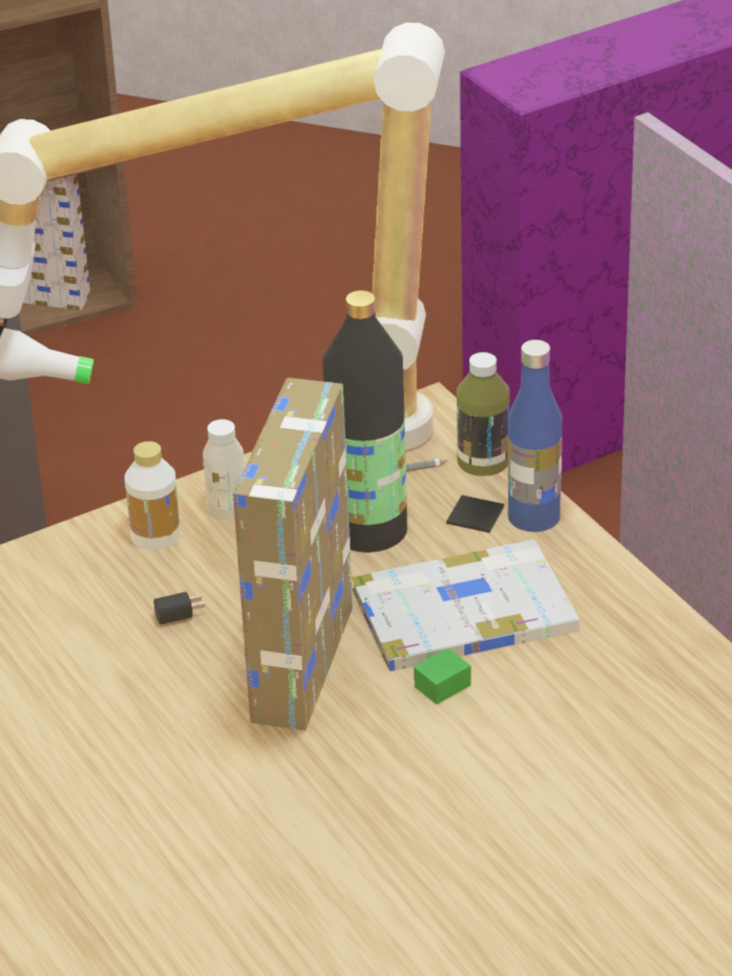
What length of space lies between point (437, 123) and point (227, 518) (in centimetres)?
257.3

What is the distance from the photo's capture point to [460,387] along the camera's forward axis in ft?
9.902

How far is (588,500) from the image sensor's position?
4471 mm

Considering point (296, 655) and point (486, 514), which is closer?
point (296, 655)

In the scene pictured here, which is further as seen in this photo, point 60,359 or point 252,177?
point 252,177

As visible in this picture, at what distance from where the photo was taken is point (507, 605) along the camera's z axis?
2.843 meters

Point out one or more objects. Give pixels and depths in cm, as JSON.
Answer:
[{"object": "bottle", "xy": [222, 468], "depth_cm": 296.3}, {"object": "tile", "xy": [475, 514], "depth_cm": 299.5}]

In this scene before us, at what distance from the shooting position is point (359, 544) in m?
2.946

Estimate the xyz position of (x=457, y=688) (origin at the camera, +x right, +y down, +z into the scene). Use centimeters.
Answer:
(9.6, 21.0, 275.4)

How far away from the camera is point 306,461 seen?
2.587m

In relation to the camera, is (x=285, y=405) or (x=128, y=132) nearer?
(x=285, y=405)

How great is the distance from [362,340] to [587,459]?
179.0 centimetres

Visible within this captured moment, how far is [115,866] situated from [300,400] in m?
0.503

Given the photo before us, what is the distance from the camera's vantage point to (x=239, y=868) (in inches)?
100.83

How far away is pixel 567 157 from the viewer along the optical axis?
13.640 feet

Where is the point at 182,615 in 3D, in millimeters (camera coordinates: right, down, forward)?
(-200, 138, 2855)

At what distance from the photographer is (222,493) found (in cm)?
298.4

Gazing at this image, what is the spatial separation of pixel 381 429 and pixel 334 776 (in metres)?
0.408
